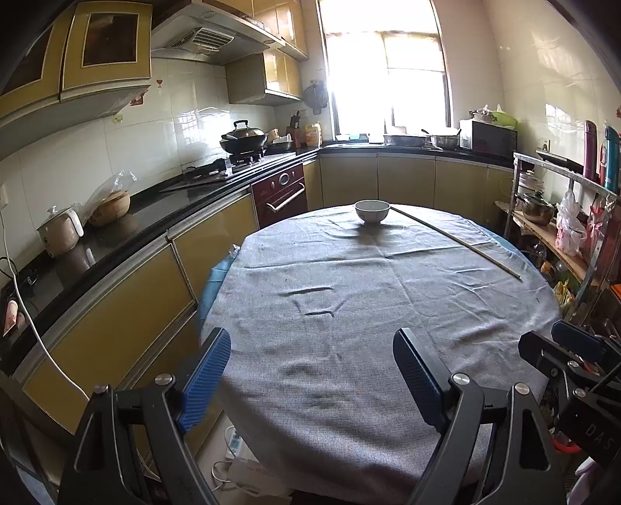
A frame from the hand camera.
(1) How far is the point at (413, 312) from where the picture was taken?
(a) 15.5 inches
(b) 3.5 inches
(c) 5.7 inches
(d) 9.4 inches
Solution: (a)
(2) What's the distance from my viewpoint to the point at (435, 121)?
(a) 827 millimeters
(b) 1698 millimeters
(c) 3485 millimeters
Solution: (b)
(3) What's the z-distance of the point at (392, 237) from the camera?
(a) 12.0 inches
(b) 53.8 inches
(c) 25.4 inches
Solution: (c)
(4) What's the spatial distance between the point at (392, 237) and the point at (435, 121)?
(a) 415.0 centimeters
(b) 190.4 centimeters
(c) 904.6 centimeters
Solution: (b)
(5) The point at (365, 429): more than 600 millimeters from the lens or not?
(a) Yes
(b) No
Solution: (b)
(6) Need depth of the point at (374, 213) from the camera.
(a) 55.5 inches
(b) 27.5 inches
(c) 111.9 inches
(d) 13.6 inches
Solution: (b)
